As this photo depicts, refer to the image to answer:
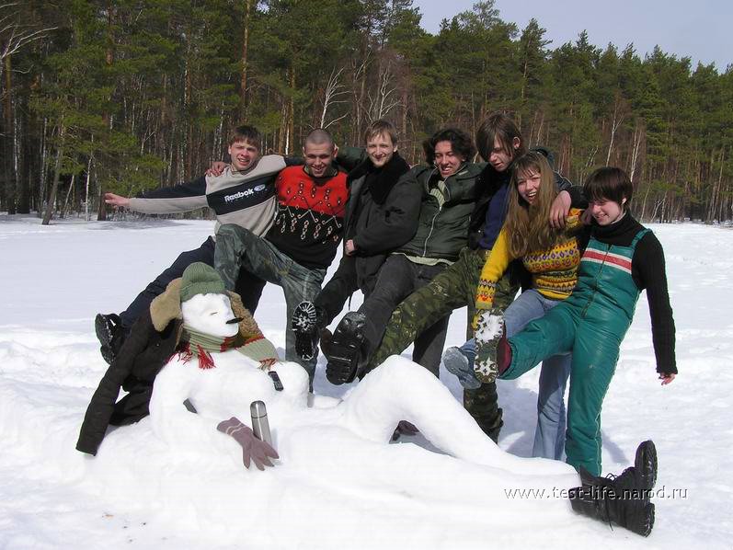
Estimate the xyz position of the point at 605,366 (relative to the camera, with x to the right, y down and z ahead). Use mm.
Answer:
(1163, 445, 2818)

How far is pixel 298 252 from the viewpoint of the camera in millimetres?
3858

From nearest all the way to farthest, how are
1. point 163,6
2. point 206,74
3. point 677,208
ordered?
point 163,6 → point 206,74 → point 677,208

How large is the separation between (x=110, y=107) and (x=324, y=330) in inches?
781

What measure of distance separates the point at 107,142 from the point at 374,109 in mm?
11907

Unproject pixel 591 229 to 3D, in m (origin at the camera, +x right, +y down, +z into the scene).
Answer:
(1.15, -0.23, 2.94)

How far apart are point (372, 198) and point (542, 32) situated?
114 feet

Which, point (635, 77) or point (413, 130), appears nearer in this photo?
point (413, 130)

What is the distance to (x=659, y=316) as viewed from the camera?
275cm

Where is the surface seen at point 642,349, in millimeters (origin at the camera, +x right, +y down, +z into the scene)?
(2837, 761, 5955)

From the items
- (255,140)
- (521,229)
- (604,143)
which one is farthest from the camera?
(604,143)

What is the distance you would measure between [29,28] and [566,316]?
2421 centimetres

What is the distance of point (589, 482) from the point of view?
2.15m

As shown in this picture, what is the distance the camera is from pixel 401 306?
3.18 meters

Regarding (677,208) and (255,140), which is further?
(677,208)

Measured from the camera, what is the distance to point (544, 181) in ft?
9.56

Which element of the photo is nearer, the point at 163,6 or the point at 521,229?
the point at 521,229

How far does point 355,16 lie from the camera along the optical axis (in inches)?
1078

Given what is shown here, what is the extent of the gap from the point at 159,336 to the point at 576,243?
2.23 m

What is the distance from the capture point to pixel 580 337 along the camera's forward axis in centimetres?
285

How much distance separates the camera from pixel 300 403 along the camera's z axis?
2834 millimetres

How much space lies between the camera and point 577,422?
2892 mm

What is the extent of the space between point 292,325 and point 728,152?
173ft
